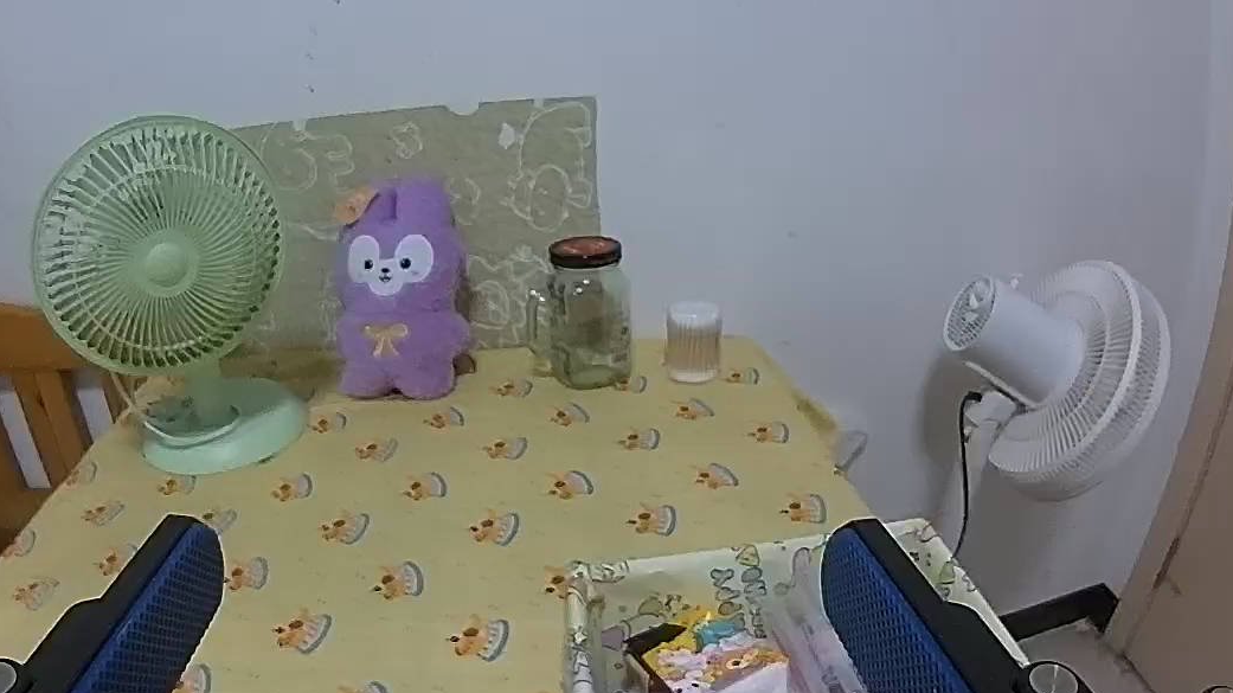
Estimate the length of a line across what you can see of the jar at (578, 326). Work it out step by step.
Actual size ≈ 15.4 cm
Edge pixels: (576, 237), (581, 389)
Size in the image = sqrt((581 - 576)^2 + (389 - 237)^2) = 152 px
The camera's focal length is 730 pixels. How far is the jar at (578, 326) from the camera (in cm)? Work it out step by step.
Depth = focal length * actual size / size in the image = 730 * 15.4 / 152 = 74.0 cm
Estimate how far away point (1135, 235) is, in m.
0.79
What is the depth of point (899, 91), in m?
0.74
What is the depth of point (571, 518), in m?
0.54
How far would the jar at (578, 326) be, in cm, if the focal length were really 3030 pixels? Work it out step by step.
Depth = focal length * actual size / size in the image = 3030 * 15.4 / 152 = 307.0 cm
